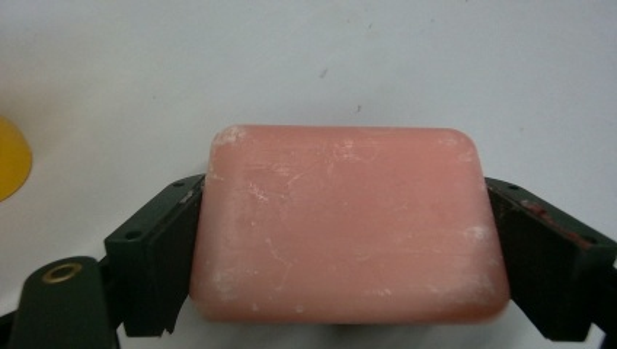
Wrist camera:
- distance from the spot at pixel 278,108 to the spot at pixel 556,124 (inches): 4
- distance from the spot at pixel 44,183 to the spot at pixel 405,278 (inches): 5
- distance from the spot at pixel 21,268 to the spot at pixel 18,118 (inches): 2
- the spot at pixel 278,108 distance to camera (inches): 5
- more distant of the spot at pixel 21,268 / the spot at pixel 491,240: spot at pixel 21,268
